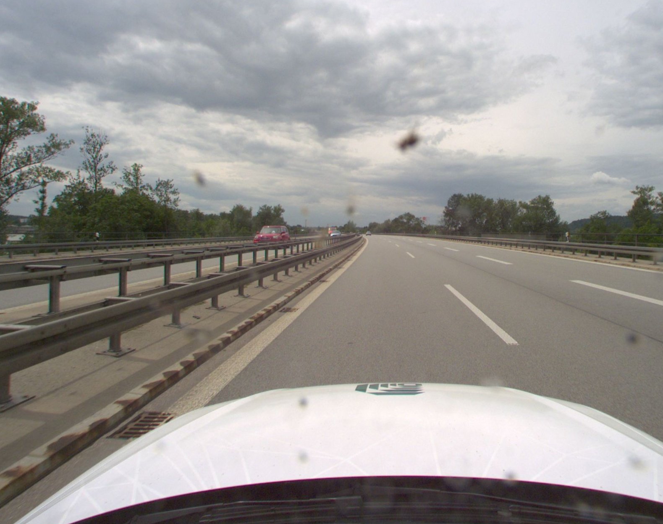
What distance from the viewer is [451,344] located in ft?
17.1

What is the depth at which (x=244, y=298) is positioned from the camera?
28.0 ft

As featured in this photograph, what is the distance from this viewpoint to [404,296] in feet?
30.4

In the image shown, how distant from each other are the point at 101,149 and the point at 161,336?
77.5 metres

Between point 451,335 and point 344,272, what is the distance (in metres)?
9.73

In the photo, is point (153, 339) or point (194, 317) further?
point (194, 317)

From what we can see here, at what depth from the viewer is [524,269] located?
14.0 m

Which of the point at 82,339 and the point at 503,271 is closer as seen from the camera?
the point at 82,339

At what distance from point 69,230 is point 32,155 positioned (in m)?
37.2

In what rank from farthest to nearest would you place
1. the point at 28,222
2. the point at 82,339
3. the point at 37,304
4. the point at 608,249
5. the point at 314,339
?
the point at 28,222 > the point at 608,249 > the point at 37,304 > the point at 314,339 > the point at 82,339

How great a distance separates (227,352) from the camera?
5503mm

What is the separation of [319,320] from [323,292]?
124 inches

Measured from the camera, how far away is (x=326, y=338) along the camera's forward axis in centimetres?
594

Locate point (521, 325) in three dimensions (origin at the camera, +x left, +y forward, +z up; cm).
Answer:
(-294, 602, -97)

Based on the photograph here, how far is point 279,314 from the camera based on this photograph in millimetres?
7839

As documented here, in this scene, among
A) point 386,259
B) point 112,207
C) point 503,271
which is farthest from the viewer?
point 112,207

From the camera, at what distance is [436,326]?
622 cm

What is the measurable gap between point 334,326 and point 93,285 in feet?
18.8

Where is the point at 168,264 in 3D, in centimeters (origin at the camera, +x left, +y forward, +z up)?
(311, 847, -1)

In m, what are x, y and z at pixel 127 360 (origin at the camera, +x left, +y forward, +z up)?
(2.13, 4.80, -1.02)

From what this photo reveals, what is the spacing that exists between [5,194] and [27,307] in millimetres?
81581

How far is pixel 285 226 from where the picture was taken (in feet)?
101

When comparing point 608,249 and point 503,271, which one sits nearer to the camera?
point 503,271
